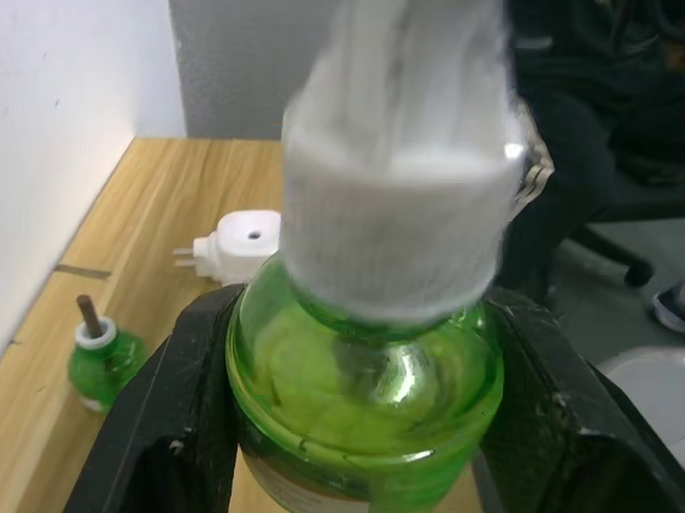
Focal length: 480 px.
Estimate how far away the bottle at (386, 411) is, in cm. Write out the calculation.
True size ≈ 3.7 cm
Opposite edges: (229, 370), (481, 436)
Size in pixels = √((481 - 229)² + (436 - 370)²) = 260 px
Distance = focal length × true size / size in pixels = 480 × 3.7 / 260 = 6.8 cm
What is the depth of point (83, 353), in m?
0.258
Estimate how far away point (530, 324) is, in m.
0.073
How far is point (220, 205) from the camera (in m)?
0.440
